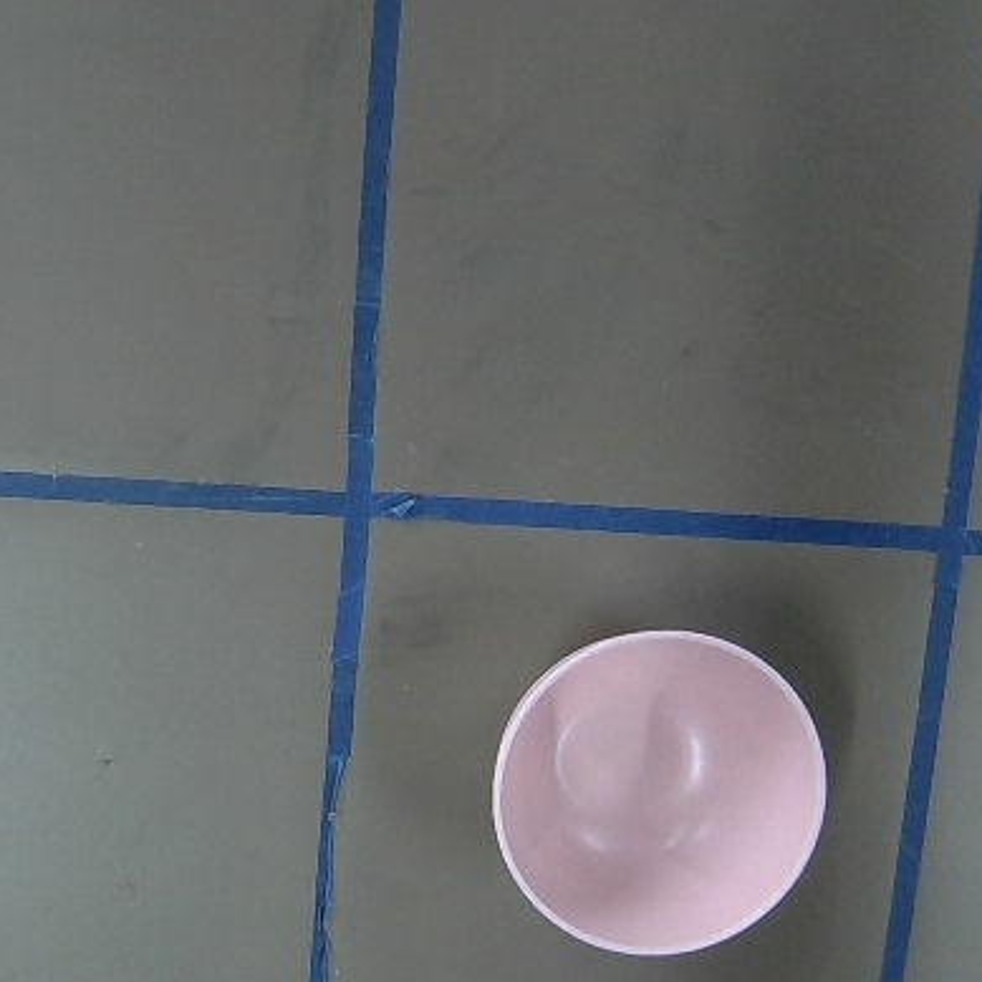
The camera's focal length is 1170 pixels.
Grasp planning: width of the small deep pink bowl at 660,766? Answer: The width of the small deep pink bowl at 660,766 is 116 mm.
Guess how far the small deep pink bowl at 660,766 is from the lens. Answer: Measured from the camera, the small deep pink bowl at 660,766 is 469 mm away.
